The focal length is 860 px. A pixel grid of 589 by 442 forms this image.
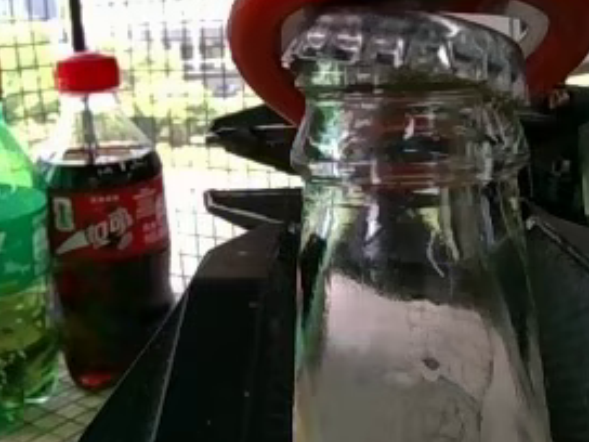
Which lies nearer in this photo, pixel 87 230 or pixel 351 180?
pixel 351 180

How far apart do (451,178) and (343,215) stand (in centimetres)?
1.3

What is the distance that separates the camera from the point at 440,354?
92 mm

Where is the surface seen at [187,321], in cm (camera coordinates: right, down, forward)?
(-1.0, 0.9, 8.0)

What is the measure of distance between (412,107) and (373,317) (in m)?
0.02

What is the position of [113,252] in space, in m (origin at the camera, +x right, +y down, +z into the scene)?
(-0.082, 0.014, 0.397)

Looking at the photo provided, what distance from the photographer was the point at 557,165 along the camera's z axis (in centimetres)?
17.5

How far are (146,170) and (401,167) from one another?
31.9 cm

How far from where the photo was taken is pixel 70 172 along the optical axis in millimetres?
388

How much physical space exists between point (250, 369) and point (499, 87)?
0.139 ft

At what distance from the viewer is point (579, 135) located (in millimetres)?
172

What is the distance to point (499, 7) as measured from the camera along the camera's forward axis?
92 mm

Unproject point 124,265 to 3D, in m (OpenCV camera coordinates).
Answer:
(-0.077, 0.020, 0.401)

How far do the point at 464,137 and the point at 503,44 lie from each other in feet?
0.04

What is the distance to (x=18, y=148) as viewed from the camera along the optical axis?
1.240 feet

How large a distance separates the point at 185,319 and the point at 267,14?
3.9 cm

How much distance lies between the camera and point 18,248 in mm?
365

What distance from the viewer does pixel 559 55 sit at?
0.10 m

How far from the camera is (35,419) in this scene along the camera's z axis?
39.2 centimetres
